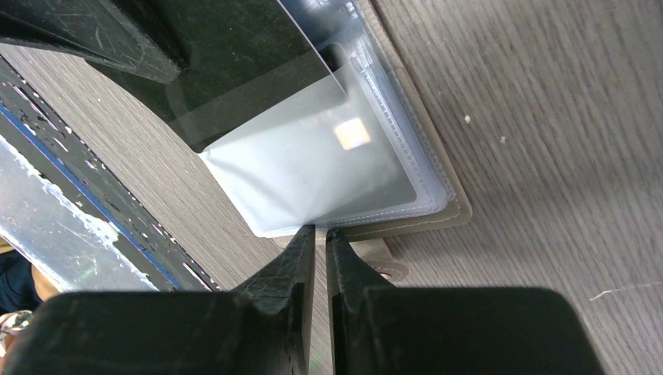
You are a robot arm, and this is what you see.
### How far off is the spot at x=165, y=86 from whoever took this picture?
Approx. 0.123 m.

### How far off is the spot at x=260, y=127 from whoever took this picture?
Approx. 0.123 m.

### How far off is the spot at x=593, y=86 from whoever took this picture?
Approx. 0.082 m.

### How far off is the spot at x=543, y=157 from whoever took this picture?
Approx. 0.097 m.

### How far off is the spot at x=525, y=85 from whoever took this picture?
Approx. 0.088 m.

